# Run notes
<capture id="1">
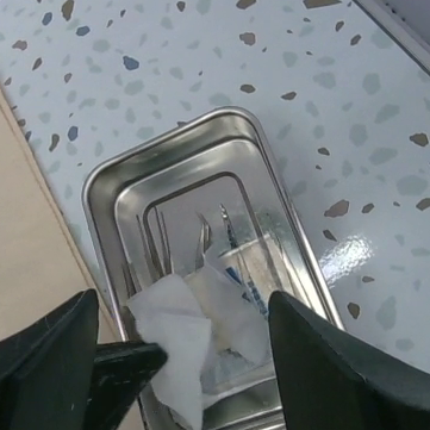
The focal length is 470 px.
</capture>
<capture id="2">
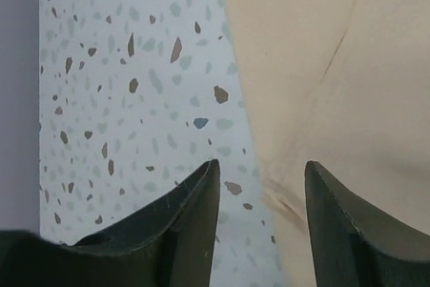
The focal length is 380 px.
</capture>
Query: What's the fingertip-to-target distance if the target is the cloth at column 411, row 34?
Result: ~13.8 centimeters.
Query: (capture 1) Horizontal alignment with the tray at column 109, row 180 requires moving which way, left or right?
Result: Left.
